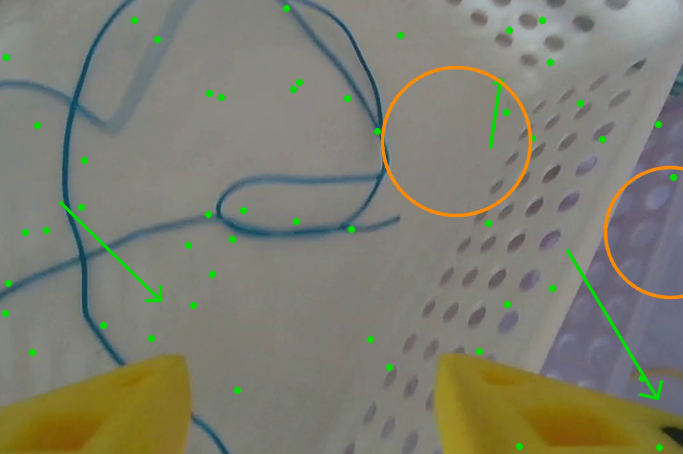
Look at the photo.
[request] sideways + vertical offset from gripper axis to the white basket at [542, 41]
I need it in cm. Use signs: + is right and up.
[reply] [+9.9, +3.9]
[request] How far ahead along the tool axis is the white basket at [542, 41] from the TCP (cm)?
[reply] 14.7
